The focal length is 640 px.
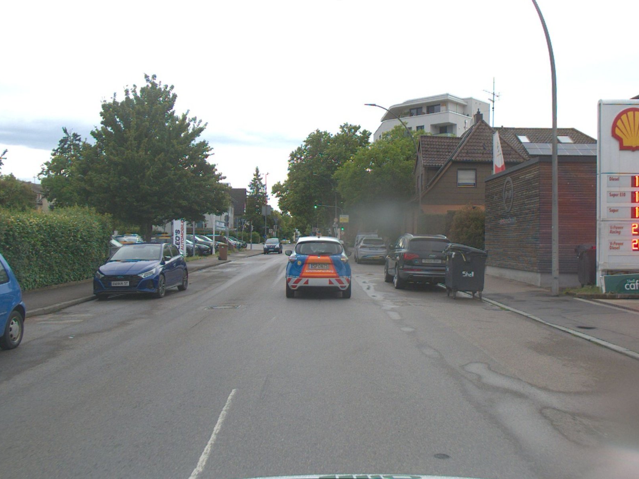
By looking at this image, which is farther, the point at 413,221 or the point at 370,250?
the point at 413,221

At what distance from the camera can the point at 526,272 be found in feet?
71.1

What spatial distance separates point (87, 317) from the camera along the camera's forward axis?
13.7 metres

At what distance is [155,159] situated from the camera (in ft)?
105

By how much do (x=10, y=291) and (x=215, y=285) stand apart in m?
12.8

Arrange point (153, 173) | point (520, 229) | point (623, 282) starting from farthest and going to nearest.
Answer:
point (153, 173) > point (520, 229) > point (623, 282)

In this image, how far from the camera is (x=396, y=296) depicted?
1806 centimetres

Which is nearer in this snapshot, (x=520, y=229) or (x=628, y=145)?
(x=628, y=145)

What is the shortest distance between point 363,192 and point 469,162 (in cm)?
1173

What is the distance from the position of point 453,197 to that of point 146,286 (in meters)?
28.8

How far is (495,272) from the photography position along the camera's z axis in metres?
25.6

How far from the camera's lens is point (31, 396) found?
267 inches

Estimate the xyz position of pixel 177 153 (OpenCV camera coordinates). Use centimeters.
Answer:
(-667, -386, 3038)

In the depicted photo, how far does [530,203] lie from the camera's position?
69.1ft

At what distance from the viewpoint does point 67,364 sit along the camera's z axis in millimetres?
8577

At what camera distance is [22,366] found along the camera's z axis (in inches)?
327

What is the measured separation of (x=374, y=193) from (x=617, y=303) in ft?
124

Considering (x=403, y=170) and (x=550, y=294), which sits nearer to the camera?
(x=550, y=294)

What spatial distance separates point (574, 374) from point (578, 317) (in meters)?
6.06

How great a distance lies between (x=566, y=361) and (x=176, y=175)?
24.8m

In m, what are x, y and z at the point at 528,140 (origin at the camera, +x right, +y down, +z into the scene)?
(14.89, -6.76, 45.58)

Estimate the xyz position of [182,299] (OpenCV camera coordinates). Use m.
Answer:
(-3.66, 1.52, 17.34)

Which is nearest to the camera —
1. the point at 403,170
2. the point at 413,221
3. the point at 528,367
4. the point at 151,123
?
the point at 528,367
